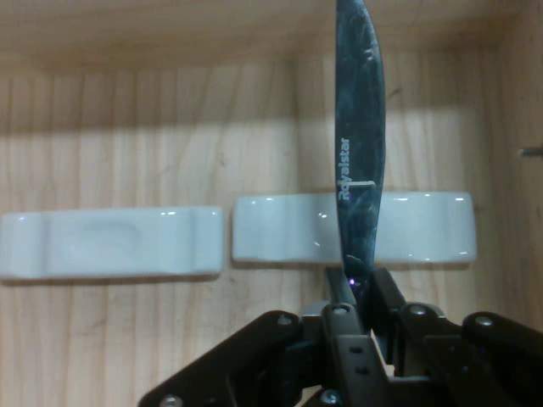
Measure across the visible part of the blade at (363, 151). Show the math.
True size ≈ 1.7 cm
Edge pixels: (335, 151), (384, 151)
Apparent size = 384 - 335 = 49 px
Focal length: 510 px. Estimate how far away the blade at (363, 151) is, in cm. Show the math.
Depth = focal length × true size / apparent size = 510 × 1.7 / 49 = 17.7 cm
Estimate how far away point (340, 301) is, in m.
0.152
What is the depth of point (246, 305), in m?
0.252
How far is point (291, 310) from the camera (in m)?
0.249
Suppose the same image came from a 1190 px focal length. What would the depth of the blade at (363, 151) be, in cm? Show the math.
Depth = focal length × true size / apparent size = 1190 × 1.7 / 49 = 41.3 cm
